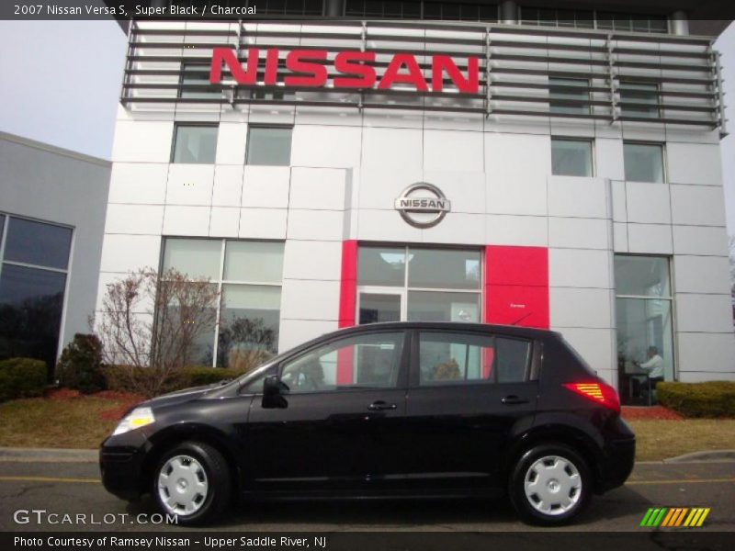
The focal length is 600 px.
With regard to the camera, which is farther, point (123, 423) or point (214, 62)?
point (214, 62)

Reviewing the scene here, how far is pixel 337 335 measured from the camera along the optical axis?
5234 millimetres

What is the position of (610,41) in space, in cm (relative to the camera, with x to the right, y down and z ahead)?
(612, -589, 1514)

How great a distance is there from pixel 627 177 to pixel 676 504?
414 inches

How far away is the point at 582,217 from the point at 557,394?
31.8 ft

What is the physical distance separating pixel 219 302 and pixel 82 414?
147 inches

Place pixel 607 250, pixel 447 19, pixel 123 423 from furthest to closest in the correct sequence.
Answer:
pixel 447 19, pixel 607 250, pixel 123 423

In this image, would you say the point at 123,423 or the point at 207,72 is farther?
the point at 207,72

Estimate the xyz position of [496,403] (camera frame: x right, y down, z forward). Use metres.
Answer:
(1.07, 1.06, 4.98)

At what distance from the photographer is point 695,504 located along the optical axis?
18.7 ft

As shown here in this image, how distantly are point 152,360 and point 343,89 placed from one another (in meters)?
7.72

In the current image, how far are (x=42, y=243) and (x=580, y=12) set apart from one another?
625 inches

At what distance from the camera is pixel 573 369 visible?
521cm

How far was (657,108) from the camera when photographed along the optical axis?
1506 centimetres

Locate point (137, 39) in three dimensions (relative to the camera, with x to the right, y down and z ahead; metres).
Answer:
(-5.82, -5.98, 15.20)

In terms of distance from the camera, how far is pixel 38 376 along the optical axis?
11.9 meters

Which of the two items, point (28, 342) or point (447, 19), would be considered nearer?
point (28, 342)

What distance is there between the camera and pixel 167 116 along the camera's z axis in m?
14.7

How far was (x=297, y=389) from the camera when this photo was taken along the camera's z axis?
5.03 meters

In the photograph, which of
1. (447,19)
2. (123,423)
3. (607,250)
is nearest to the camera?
(123,423)

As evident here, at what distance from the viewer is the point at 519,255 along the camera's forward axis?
13625 millimetres

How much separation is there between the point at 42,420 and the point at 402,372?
768cm

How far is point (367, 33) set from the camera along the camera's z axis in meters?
15.0
